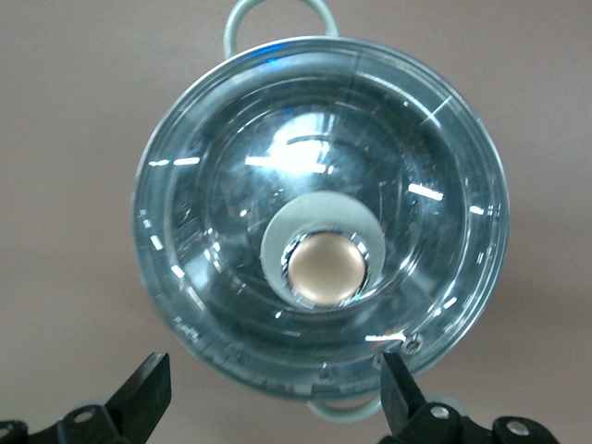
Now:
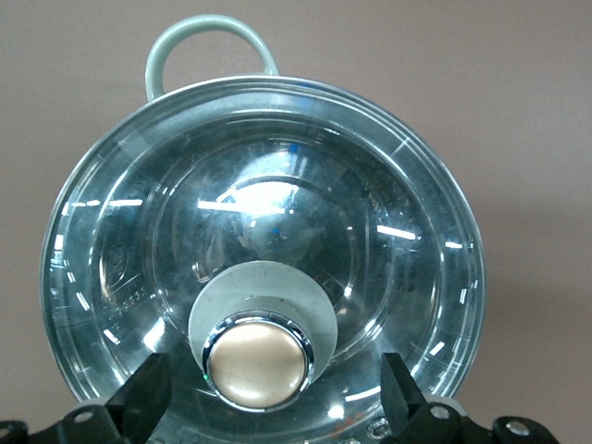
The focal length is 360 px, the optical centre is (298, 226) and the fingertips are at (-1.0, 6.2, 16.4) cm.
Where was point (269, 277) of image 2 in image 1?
[332, 205]
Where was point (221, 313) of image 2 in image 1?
[292, 233]
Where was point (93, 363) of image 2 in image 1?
[164, 291]
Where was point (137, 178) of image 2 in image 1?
[202, 134]
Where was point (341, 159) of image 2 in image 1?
[379, 121]
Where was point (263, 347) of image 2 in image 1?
[333, 254]
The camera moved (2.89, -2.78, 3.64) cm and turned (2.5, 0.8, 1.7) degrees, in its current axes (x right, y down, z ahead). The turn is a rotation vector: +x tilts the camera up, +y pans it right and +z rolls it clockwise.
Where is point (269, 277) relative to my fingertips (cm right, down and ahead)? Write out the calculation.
Same point in image 1: (332, 205)
Lens distortion: small
Corrected for the turn = (332, 205) rotated by (-2.5, -0.8, -1.7) degrees = (326, 220)
Disparity in x = 326 - 269 = 57 px
Pixels from centre = 326 - 298 = 28 px
Depth = (focal length * move right - pixels from centre * move ahead) / disparity = (360 * 2.89 - 28 * 3.64) / 57 = (1040.4 - 101.92) / 57 = 938.48 / 57 = 16.5 cm
Right of the camera = (x - centre x) * depth / focal length = (269 - 298) * 16.5 / 360 = -1.3 cm
Down from the camera = (y - centre y) * depth / focal length = (277 - 226) * 16.5 / 360 = 2.3 cm
Offset = (right, down, depth) - fingertips = (-1.3, 2.3, 16.5) - (-1.0, 6.2, 16.4) = (-0.3, -3.9, 0.1) cm
Is that point where the fingertips would close? no
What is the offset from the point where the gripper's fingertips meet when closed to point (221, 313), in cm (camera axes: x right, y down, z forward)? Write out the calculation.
Same point in image 1: (292, 233)
Lens distortion: small
Corrected for the turn = (292, 233) rotated by (-2.5, -0.8, -1.7) degrees = (287, 249)
Disparity in x = 287 - 221 = 66 px
Pixels from centre = 287 - 298 = -11 px
Depth = (focal length * move right - pixels from centre * move ahead) / disparity = (360 * 2.89 - (-11) * 3.64) / 66 = (1040.4 - (-40.04)) / 66 = 1080.44 / 66 = 16.4 cm
Right of the camera = (x - centre x) * depth / focal length = (221 - 298) * 16.4 / 360 = -3.5 cm
Down from the camera = (y - centre y) * depth / focal length = (313 - 226) * 16.4 / 360 = 4.0 cm
Offset = (right, down, depth) - fingertips = (-3.5, 4.0, 16.4) - (-1.0, 6.2, 16.4) = (-2.5, -2.2, 0.0) cm
Is that point where the fingertips would close? no
